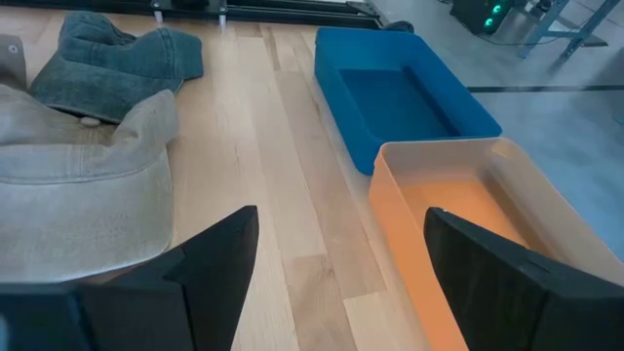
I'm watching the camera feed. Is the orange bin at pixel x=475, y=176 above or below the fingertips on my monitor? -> above
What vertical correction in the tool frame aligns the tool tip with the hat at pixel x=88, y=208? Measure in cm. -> down 5.3 cm
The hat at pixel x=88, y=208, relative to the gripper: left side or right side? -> left
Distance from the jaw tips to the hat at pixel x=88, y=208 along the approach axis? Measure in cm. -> 12.2 cm
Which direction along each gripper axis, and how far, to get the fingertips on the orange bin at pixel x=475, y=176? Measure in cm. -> right 20.5 cm, down 9.2 cm, forward 29.3 cm
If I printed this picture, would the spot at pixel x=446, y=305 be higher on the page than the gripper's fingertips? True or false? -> false
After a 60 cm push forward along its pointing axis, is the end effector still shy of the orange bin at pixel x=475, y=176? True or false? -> false
